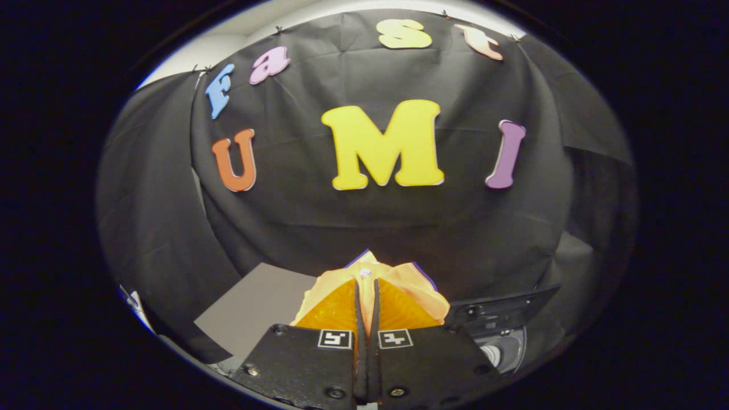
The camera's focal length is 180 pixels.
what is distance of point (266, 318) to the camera 23.7 cm
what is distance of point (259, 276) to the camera 36.2 cm
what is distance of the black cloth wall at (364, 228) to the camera 67.9 cm
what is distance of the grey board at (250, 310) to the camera 24.7 cm
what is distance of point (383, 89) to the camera 45.4 cm
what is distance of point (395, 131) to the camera 50.5 cm
